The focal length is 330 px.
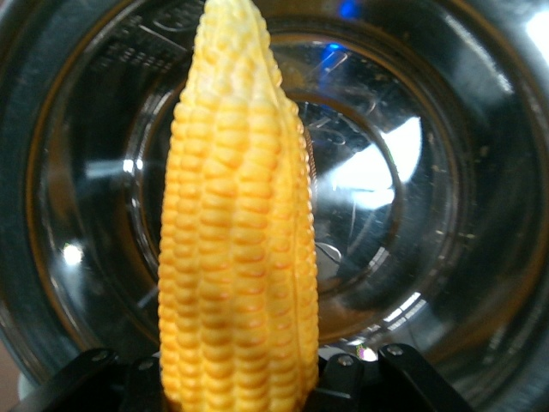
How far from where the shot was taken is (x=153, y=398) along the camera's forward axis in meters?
0.089

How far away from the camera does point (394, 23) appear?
0.174 metres

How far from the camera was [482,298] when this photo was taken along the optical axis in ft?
0.650

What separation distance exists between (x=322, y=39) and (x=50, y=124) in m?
0.157

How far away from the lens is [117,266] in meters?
0.205

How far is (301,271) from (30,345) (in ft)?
0.530

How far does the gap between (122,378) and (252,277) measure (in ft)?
0.225

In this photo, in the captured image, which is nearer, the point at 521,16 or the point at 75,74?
the point at 521,16

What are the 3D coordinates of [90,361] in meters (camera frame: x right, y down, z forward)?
(-0.063, 0.053, 0.112)

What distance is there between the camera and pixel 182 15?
168 millimetres

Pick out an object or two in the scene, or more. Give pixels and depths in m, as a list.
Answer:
- pot (428, 215): 0.217 m

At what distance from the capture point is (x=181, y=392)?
8.7 centimetres

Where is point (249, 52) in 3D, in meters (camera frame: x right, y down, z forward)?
(-0.007, -0.041, 0.087)

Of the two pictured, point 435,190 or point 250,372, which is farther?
point 435,190

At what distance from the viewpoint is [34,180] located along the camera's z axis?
170 millimetres

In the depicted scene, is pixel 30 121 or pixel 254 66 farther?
pixel 30 121

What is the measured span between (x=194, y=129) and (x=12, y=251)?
148mm

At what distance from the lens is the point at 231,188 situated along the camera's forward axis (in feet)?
0.270
